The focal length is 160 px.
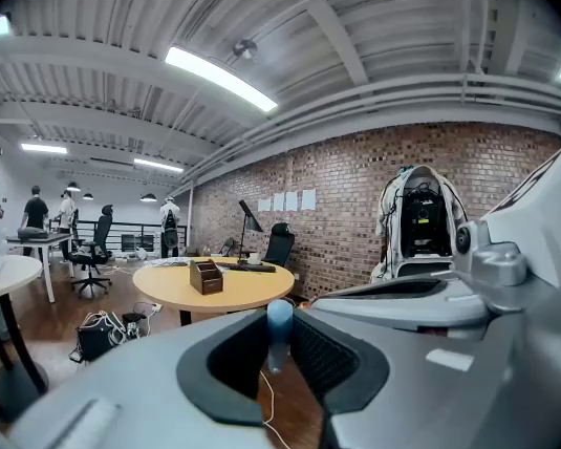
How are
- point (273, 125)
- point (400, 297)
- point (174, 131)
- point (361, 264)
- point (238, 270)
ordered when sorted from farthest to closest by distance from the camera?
point (174, 131) → point (273, 125) → point (361, 264) → point (238, 270) → point (400, 297)

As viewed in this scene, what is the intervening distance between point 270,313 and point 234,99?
2.858 meters

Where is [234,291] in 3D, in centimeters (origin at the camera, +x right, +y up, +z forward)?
(-21.6, -31.1, 68.6)

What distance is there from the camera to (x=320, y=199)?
2185 millimetres

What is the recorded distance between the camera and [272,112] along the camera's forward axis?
2457 millimetres

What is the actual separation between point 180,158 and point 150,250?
300.3 centimetres

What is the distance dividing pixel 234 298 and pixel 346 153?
2.168 meters

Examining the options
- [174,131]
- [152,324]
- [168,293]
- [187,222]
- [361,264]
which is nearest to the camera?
[168,293]

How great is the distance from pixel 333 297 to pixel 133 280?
37.12 inches

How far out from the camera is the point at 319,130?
226.6cm

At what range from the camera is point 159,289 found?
574 mm

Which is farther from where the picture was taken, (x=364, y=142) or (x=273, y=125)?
(x=273, y=125)

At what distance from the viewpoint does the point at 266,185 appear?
2.887 meters

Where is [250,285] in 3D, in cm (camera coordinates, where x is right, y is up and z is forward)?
(-15.9, -32.1, 78.2)

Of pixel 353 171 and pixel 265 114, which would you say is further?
pixel 265 114

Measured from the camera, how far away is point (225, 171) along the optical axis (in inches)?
153.08

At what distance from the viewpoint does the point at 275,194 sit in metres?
2.729

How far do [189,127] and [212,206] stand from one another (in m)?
2.096

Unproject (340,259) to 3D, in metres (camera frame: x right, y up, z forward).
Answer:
(0.771, -0.447, 1.935)

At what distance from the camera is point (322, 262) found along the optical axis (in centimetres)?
208.5

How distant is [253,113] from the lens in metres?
2.359

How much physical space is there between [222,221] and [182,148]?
1.934 m

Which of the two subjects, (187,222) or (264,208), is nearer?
(264,208)
